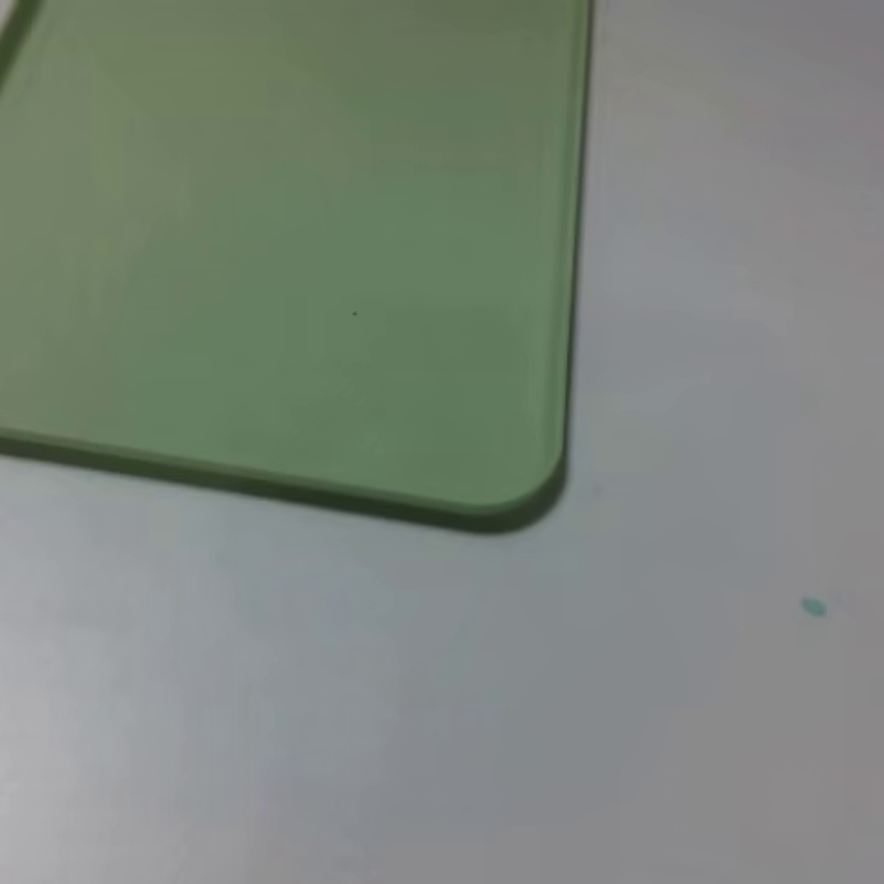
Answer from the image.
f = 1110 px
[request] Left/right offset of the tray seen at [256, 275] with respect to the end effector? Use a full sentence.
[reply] The TCP must translate sideways to align with the tray seen at [256, 275], by 57 mm to the left.
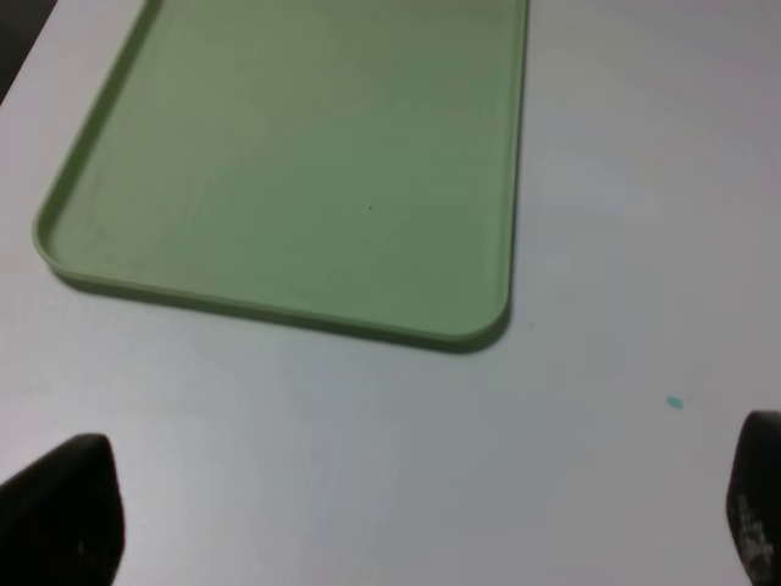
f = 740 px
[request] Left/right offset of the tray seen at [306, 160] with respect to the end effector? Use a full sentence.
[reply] The TCP must translate sideways to align with the tray seen at [306, 160], by 58 mm to the left.
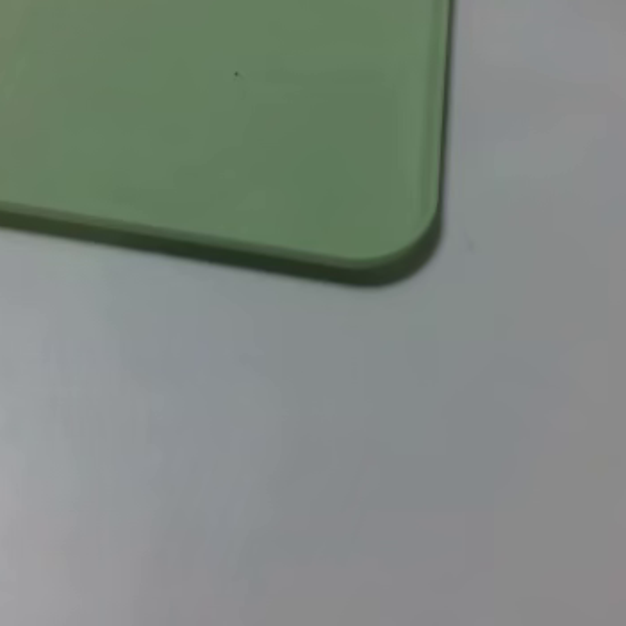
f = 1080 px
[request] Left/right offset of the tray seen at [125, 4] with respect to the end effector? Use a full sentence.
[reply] The TCP must translate sideways to align with the tray seen at [125, 4], by 65 mm to the left.
